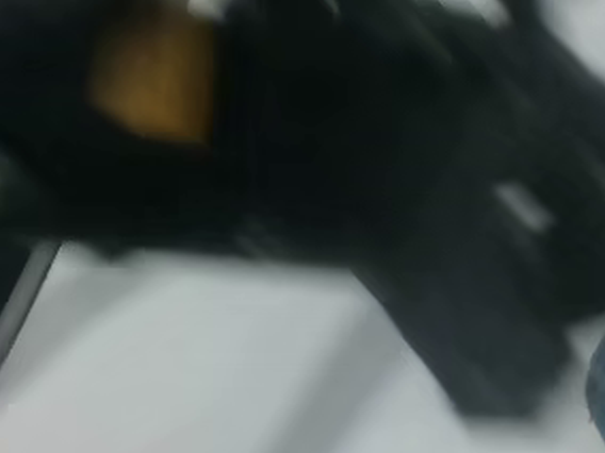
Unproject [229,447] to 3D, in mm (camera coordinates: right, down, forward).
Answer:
(-36, 107, 626)

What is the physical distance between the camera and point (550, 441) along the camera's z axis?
0.477 metres

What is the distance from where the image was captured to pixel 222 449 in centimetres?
63.0

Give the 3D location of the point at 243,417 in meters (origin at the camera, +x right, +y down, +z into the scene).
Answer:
(-0.028, 0.093, 0.628)

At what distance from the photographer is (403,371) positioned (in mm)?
555

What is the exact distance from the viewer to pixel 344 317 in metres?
0.601

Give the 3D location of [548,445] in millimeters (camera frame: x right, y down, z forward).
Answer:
(91, 81, 476)

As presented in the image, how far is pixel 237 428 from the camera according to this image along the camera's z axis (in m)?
0.629

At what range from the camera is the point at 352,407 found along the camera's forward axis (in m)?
0.569

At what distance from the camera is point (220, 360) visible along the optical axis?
0.665m

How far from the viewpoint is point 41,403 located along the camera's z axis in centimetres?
79.2

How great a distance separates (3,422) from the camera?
0.820 metres
